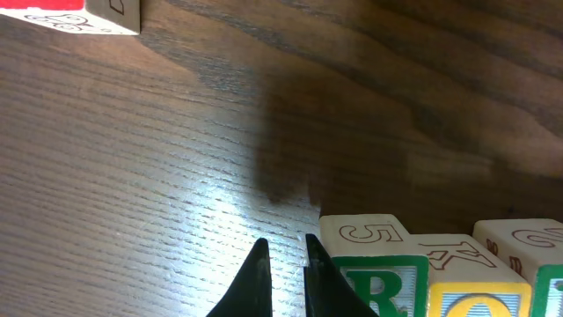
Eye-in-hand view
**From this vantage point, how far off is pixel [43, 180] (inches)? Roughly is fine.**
5 inches

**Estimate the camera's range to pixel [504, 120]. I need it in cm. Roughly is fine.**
10 centimetres

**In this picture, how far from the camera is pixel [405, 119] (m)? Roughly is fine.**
0.10 metres

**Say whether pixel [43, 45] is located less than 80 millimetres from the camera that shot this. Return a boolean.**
false

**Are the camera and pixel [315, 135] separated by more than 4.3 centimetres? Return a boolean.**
true

